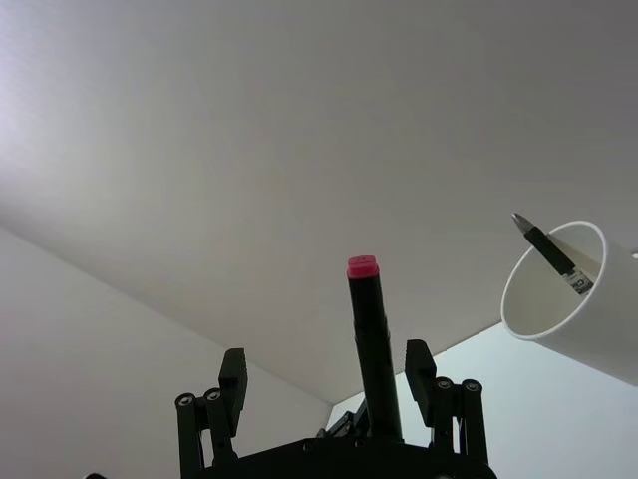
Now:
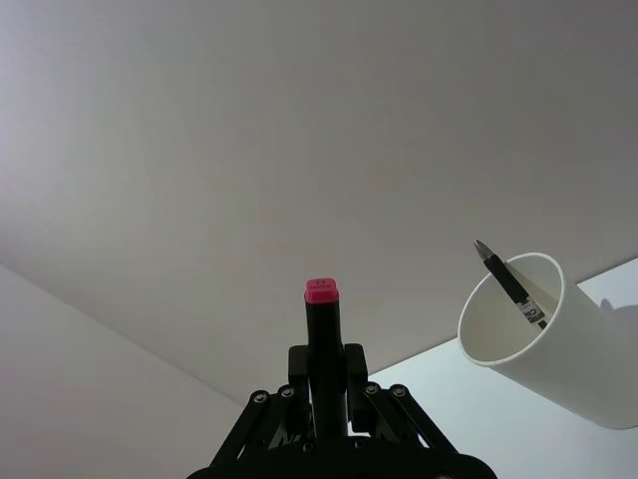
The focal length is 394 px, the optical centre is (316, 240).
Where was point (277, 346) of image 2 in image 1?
[333, 333]
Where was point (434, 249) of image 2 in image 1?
[478, 227]
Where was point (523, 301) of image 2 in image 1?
[570, 273]
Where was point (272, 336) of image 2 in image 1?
[327, 323]
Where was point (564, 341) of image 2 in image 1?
[609, 310]
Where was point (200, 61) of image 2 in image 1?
[234, 66]
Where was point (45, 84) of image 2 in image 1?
[105, 105]
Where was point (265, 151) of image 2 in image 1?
[302, 144]
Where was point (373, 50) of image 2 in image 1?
[394, 34]
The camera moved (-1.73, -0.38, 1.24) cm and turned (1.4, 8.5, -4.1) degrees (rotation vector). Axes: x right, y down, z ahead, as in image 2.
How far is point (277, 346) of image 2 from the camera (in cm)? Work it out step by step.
Same point in image 1: (333, 333)
Lens distortion: small
Corrected for the turn = (333, 333) rotated by (-1.4, -8.5, 4.1) degrees = (267, 343)
Parallax in x = 267 - 277 = -10 px
Pixels from centre = 267 - 316 = -49 px
Depth = (focal length * move right - pixels from centre * move ahead) / parallax = (394 * (-1.73) - (-49) * 1.24) / (-10) = (-681.62 - (-60.76)) / (-10) = -620.86 / (-10) = 62.1 cm
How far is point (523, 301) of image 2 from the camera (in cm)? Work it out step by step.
Same point in image 1: (570, 273)
Lens distortion: small
Corrected for the turn = (570, 273) rotated by (-1.4, -8.5, 4.1) degrees = (492, 295)
Parallax in x = 492 - 523 = -31 px
Pixels from centre = 492 - 316 = 176 px
Depth = (focal length * move right - pixels from centre * move ahead) / parallax = (394 * (-1.73) - 176 * 1.24) / (-31) = (-681.62 - 218.24) / (-31) = -899.86 / (-31) = 29.0 cm
